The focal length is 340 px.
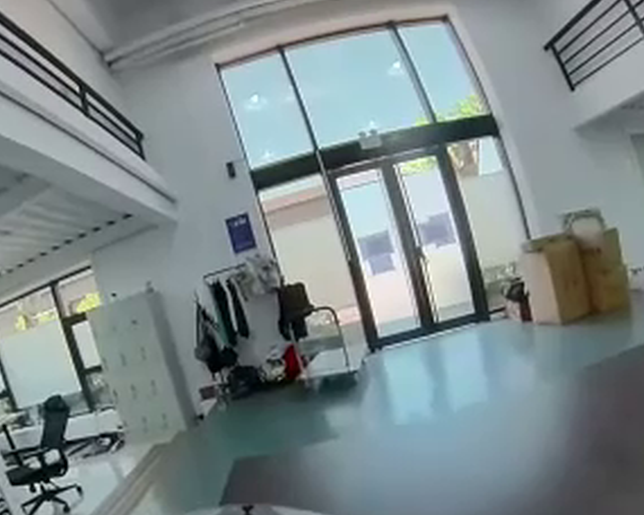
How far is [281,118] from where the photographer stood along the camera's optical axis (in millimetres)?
4568

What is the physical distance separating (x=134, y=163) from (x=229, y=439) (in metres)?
2.746

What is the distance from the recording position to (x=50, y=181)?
6.835ft

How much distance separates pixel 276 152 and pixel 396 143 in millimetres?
1564

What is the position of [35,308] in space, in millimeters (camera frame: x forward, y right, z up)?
(3872, -4172, -561)

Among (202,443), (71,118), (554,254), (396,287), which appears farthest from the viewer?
(396,287)

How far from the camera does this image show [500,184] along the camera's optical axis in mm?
4753

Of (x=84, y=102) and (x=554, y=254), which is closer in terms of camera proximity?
(x=84, y=102)

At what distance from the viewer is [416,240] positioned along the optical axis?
4.580m

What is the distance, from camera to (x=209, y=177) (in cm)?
414.9

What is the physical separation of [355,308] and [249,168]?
2243mm

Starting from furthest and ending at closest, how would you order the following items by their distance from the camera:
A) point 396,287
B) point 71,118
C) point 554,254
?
point 396,287 > point 554,254 > point 71,118

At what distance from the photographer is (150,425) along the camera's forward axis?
3.375m

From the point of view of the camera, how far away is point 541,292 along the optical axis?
372.9 cm

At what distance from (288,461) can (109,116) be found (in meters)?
4.212

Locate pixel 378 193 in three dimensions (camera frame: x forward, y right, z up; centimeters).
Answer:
(460.4, 74.1, 84.3)

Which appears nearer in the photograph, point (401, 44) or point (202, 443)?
point (202, 443)

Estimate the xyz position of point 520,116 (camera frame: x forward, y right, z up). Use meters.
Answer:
(4.555, 2.741, 1.996)

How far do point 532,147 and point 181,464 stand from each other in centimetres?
557.4

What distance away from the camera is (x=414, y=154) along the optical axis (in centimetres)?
467.0

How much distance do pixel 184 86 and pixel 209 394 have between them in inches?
160.68

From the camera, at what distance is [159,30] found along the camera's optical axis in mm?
3786

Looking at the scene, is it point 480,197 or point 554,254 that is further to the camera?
point 480,197
